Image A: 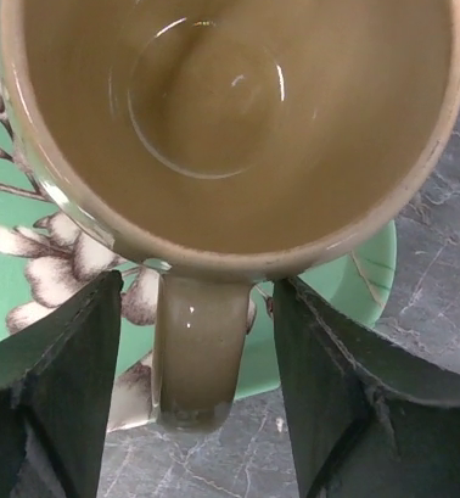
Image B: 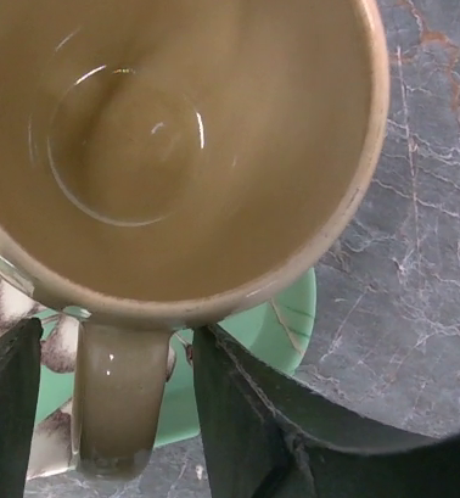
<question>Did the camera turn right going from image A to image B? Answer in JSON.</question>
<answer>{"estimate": "yes"}</answer>
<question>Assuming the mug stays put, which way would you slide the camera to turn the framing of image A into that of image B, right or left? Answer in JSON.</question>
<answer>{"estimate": "right"}</answer>
